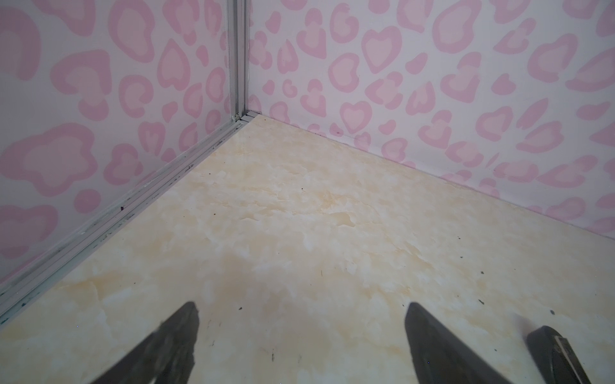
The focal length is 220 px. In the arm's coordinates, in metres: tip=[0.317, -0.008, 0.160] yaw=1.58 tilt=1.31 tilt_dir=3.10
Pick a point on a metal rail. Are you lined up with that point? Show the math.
Metal rail: pixel (99, 219)
Going straight down, the gripper lands: below the image
Offset right in the image ≈ -0.263 m
Offset up in the image ≈ 0.182 m
Image right, in the arm's axes = (cos(yaw), sin(yaw)) = (cos(1.58), sin(1.58)) = (-0.009, 1.000)
Image up, in the arm's axes = (-sin(yaw), cos(yaw)) = (-1.000, -0.009)
Move = offset right · image right + offset up · image up = -0.263 · (-0.009, 1.000) + 0.182 · (-1.000, -0.009) = (-0.180, -0.265) m
Goal = tip + move = (0.317, -0.008) + (-0.180, -0.265) = (0.137, -0.273) m
Length of the move = √((-0.180)² + (-0.265)²) = 0.320 m
Lined up (within 0.02 m)? 0.320 ≥ 0.02, so no
